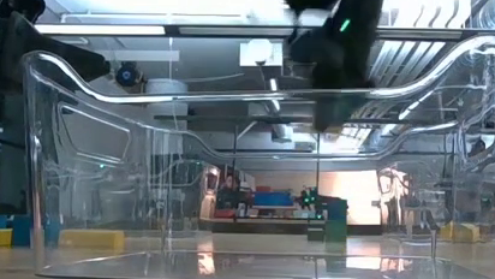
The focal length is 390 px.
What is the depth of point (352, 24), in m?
0.474
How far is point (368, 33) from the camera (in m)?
0.481
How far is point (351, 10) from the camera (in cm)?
47.4
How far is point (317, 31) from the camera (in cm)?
50.2
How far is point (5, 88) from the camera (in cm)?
38.3
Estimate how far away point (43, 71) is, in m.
0.357
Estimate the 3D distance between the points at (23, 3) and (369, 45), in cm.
37.6
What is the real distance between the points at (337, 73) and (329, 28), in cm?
7.9
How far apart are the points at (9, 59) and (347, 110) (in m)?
0.363
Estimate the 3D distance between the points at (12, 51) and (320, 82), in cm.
31.1
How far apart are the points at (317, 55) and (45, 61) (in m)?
0.262
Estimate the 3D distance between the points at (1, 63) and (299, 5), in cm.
34.0
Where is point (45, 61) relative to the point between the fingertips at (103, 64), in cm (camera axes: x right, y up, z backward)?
-4.4, -0.4, 2.1
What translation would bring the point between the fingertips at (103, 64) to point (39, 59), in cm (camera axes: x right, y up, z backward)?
-5.0, -0.1, 2.0
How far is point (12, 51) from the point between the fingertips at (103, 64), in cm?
7.2
